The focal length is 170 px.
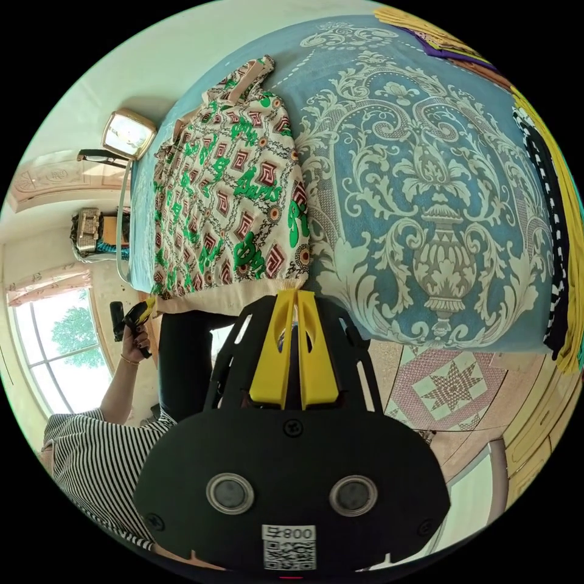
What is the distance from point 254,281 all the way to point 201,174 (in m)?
0.326

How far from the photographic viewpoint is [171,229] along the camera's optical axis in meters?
0.421

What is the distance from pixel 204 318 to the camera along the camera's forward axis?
1.516ft

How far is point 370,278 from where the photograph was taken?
176 mm

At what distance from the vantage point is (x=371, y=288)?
177 millimetres

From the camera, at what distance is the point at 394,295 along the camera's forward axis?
0.543 ft

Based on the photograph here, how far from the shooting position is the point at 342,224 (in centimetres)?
18.5

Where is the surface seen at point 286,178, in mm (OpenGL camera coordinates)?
(-12, 161, -200)

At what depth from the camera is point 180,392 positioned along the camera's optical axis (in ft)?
1.204

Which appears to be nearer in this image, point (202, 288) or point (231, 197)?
point (231, 197)

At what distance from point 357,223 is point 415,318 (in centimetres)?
12.4

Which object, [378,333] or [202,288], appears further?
[202,288]

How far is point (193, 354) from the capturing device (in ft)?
1.386

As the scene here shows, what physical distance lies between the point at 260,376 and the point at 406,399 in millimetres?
997

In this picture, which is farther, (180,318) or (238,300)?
(180,318)

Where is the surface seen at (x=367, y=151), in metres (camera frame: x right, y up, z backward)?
(0.089, 0.177, -0.152)

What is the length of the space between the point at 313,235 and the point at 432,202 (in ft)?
0.485

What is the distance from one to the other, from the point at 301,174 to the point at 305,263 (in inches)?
4.84

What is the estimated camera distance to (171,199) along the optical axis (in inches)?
16.27

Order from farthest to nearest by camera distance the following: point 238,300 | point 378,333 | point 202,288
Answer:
point 202,288 → point 238,300 → point 378,333

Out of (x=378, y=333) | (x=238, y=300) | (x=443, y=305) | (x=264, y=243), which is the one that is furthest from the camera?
(x=238, y=300)

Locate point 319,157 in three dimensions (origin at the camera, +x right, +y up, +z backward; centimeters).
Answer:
(3.3, 18.8, -18.4)

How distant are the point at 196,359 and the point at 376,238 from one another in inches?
20.18
